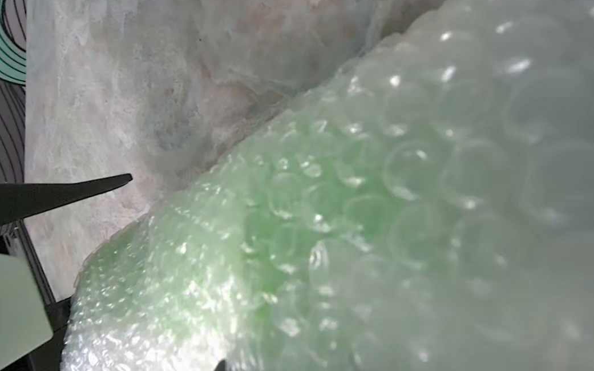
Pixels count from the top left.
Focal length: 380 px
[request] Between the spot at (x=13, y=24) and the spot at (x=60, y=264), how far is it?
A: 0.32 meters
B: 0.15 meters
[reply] A
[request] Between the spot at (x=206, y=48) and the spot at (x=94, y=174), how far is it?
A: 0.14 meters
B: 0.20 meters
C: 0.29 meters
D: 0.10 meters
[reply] B
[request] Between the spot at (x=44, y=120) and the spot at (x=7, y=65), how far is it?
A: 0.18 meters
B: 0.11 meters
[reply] A
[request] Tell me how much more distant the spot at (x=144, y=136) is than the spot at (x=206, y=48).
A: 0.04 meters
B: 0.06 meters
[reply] B
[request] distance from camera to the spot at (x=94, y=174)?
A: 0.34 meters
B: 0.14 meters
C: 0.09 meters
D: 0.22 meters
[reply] A
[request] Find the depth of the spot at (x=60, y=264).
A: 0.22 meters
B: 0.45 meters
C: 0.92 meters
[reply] B
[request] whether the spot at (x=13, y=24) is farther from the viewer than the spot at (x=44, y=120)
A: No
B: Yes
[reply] B
